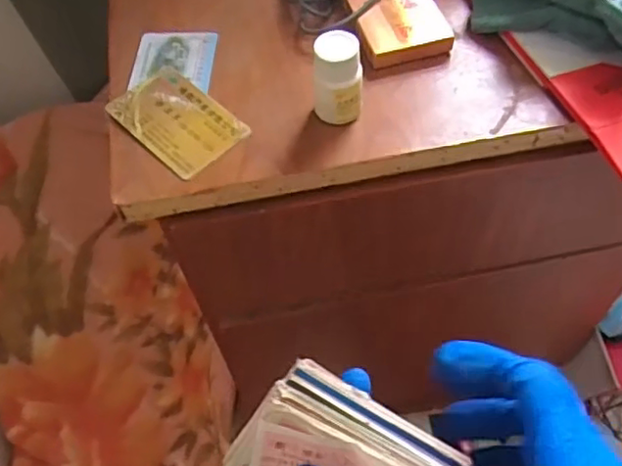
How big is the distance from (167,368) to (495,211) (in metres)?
0.628

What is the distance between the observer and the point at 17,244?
950 millimetres

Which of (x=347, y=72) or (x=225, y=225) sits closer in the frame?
(x=347, y=72)

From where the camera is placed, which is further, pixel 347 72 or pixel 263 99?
pixel 263 99

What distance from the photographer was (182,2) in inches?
18.27

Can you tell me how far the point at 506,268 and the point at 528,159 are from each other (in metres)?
0.155

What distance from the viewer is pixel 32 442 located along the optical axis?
0.947 m

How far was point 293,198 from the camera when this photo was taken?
1.289 ft

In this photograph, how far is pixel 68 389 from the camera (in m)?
0.936

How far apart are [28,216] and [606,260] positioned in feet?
2.645

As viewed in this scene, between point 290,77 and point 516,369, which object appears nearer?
point 516,369

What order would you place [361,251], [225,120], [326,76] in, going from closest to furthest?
1. [326,76]
2. [225,120]
3. [361,251]

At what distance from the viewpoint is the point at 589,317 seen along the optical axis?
27.76 inches

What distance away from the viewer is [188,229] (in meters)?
0.402

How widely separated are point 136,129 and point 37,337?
2.169 ft

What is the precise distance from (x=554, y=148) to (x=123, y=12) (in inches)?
12.46

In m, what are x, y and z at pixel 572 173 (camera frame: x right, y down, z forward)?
(0.174, -0.040, 0.415)

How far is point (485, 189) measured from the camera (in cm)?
42.2

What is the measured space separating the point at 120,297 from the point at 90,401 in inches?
6.28

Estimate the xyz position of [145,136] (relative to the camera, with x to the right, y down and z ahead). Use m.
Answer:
(-0.103, -0.060, 0.390)

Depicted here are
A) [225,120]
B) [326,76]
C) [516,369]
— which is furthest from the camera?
[225,120]

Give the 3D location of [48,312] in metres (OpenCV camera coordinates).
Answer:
(-0.395, 0.120, 0.943)

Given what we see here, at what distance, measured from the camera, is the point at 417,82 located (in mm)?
412
